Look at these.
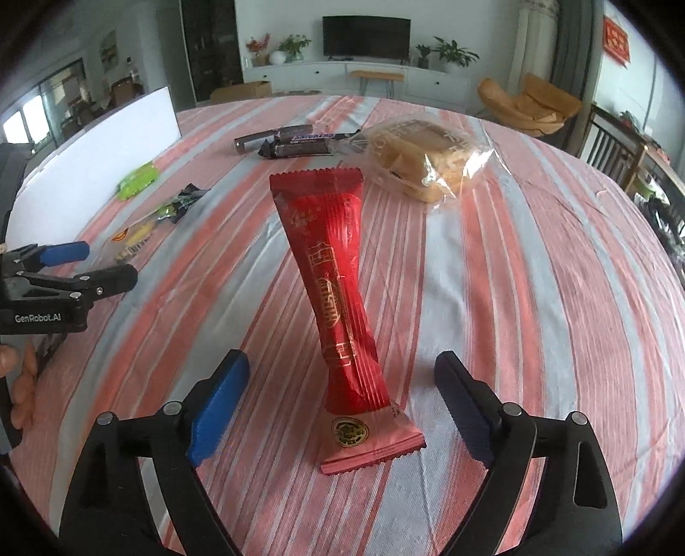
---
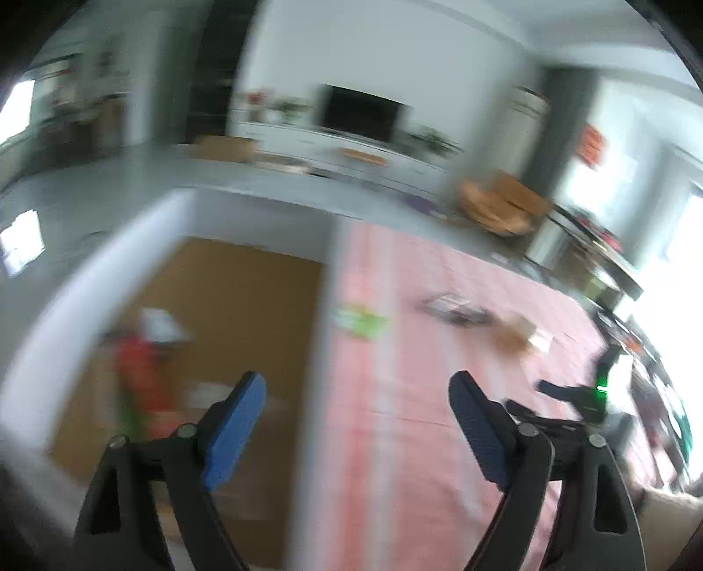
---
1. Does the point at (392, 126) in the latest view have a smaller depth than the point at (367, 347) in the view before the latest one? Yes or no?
No
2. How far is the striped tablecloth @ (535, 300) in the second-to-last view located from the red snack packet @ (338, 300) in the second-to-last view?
0.137 meters
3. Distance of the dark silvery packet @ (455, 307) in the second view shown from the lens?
0.478 meters
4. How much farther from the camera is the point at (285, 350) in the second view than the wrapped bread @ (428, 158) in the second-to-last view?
0.154 meters
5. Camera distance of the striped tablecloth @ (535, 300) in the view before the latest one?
0.138 meters
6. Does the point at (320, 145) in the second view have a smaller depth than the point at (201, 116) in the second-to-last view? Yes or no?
No
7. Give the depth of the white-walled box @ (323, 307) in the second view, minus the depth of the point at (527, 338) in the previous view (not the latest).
0.263 meters
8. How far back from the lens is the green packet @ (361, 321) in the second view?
0.379 meters
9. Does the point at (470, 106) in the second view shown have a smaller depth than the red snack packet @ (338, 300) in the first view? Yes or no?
No
